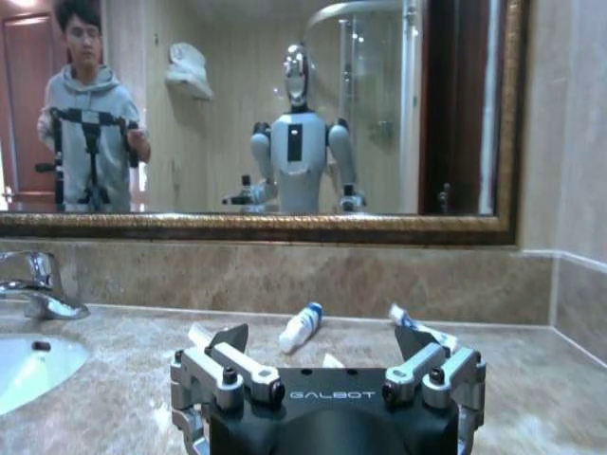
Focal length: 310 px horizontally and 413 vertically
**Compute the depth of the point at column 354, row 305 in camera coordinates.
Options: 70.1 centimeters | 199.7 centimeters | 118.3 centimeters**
70.1 centimeters

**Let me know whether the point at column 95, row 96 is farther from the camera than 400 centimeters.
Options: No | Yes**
No

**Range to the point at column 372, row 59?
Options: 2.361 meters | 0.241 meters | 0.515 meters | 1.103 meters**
2.361 meters

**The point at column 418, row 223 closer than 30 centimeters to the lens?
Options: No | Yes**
No

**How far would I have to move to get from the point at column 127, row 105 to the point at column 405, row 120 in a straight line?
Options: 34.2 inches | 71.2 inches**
71.2 inches

